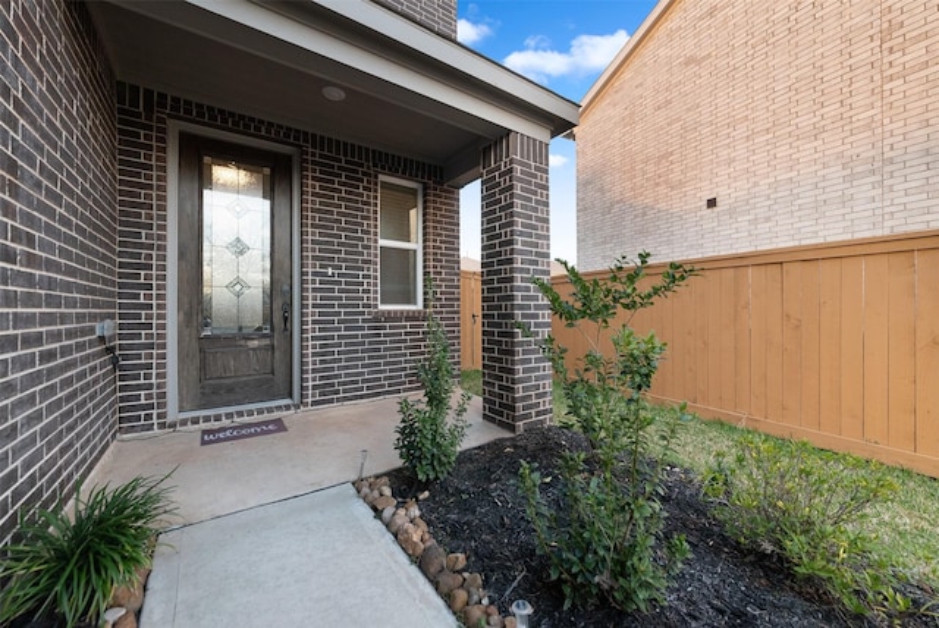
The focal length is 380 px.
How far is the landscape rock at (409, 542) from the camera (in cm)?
174.4
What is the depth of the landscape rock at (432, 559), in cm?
160.4
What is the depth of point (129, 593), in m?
1.342
